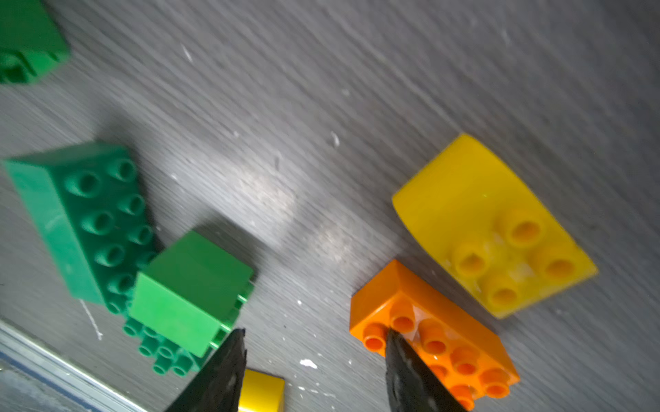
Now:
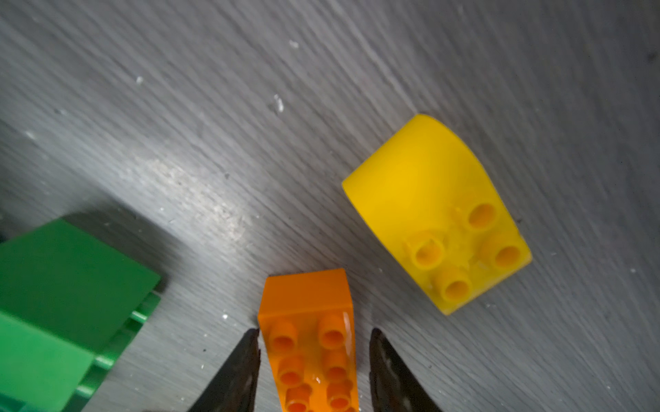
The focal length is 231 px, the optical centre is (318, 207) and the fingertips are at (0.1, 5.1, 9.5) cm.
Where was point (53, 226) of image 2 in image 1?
[188, 235]
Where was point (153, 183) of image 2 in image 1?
[246, 204]
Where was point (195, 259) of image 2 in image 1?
[276, 258]
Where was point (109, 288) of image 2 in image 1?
[223, 278]
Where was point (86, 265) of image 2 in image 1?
[209, 262]
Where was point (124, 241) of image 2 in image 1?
[229, 244]
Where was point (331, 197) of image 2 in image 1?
[383, 209]
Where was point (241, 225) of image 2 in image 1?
[309, 233]
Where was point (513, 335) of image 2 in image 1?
[594, 346]
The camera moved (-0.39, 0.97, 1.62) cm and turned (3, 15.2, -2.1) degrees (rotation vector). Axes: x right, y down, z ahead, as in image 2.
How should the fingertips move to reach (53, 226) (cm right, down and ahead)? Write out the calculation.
In image 1: (188, 235)
Lens distortion: small, but non-square pixels can throw off triangulation
Depth by eye ≈ 7.7 cm
Right of the camera = (x - centre x) × depth / focal length = (53 - 318) × 7.7 / 231 = -8.8 cm
Down from the camera = (y - centre y) × depth / focal length = (226 - 207) × 7.7 / 231 = 0.6 cm
Offset = (right, down, depth) - fingertips = (-8.8, 0.6, 7.7) - (0.1, 5.1, 9.5) = (-8.9, -4.5, -1.8) cm
If I closed now, would that point be between the fingertips? no
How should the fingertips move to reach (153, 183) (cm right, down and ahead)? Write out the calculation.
In image 1: (246, 204)
Lens distortion: small
Corrected for the turn = (246, 204) rotated by (-3, -15.2, 2.1) degrees = (171, 212)
Shift in y = 212 - 183 = 29 px
Pixels from centre = 212 - 207 = 5 px
Depth = (focal length × move down - pixels from centre × move ahead) / shift = (231 × 0.97 - 5 × 1.62) / 29 = (224.07 - 8.1) / 29 = 215.97 / 29 = 7.4 cm
Right of the camera = (x - centre x) × depth / focal length = (153 - 318) × 7.4 / 231 = -5.3 cm
Down from the camera = (y - centre y) × depth / focal length = (183 - 207) × 7.4 / 231 = -0.8 cm
Offset = (right, down, depth) - fingertips = (-5.3, -0.8, 7.4) - (0.1, 5.1, 9.5) = (-5.4, -5.9, -2.1) cm
If I closed now, would that point be between the fingertips? no
